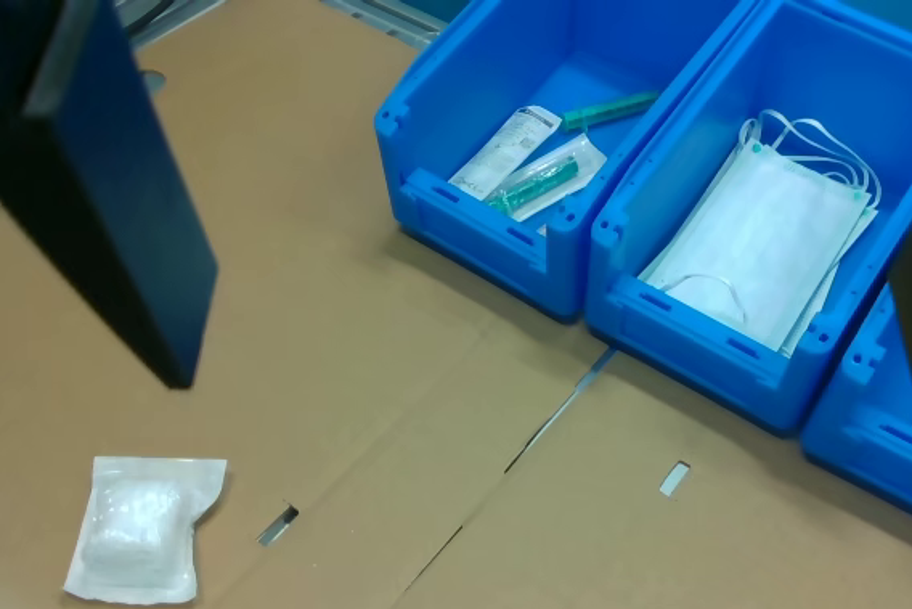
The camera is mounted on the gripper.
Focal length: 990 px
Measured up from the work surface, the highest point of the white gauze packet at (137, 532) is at 3.4 cm.
